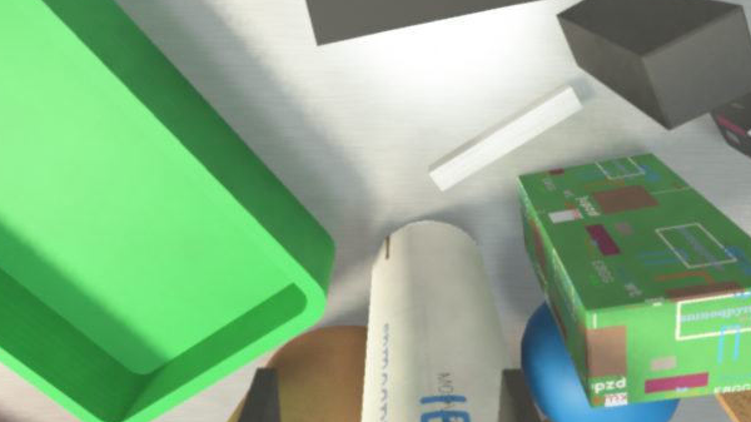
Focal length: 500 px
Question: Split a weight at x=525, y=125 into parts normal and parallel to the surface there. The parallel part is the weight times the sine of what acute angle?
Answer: around 0°

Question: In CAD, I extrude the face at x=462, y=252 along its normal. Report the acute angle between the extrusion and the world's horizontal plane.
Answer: around 0°

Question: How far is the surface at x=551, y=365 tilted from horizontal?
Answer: around 63°

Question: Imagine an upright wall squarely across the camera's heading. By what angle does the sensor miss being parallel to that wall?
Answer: around 60°

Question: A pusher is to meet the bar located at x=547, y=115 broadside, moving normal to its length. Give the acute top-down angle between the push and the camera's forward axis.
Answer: around 36°

